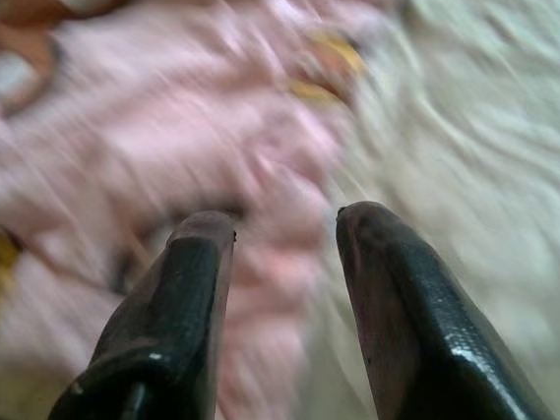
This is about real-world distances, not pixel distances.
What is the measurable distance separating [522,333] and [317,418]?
10.6 cm

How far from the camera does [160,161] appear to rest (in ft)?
0.585

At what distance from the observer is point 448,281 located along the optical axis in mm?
64

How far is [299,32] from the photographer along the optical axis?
0.794 feet

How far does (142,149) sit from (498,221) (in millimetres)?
189

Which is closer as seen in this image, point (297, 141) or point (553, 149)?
point (297, 141)

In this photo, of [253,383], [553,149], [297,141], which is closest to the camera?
[253,383]

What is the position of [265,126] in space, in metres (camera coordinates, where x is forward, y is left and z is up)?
(0.197, 0.008, 0.043)

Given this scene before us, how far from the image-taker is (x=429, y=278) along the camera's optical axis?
0.063m

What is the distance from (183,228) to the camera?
82mm

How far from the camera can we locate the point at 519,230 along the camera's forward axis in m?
0.210

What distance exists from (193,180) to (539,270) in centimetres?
17.9

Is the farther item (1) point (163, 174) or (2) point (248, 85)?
(2) point (248, 85)

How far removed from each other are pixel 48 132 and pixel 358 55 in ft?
0.625

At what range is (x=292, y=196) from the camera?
0.186 metres

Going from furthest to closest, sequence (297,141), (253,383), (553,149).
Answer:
(553,149)
(297,141)
(253,383)

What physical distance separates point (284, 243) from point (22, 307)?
0.127m

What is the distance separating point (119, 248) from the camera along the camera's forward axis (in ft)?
0.573

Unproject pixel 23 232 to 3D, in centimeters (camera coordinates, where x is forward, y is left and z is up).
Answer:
(19.1, 12.8, -1.1)

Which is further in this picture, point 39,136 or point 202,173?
point 39,136

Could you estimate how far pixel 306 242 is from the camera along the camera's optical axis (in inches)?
7.17

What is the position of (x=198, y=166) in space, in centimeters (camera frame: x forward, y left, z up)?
(17.9, 3.8, 2.0)

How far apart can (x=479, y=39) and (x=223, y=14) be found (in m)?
0.178
